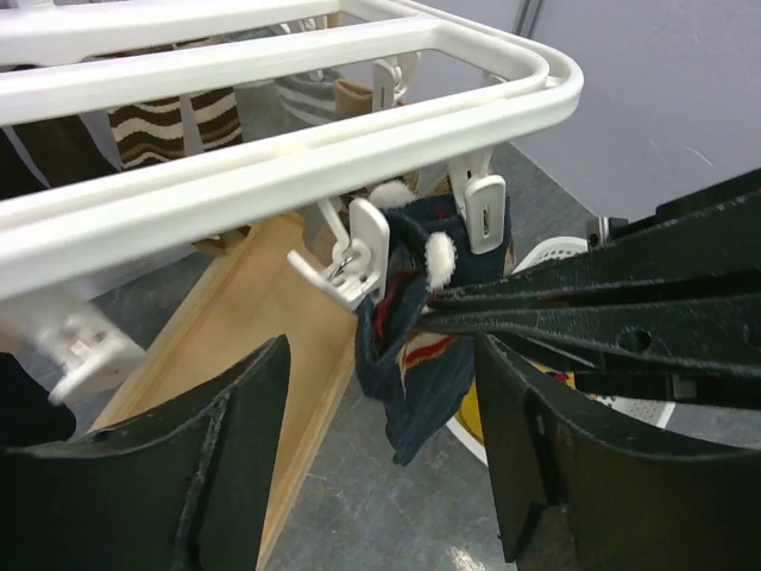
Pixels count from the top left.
The arm's lateral step to align the jaws with the sock seen at (428, 369) is 2.2cm right.
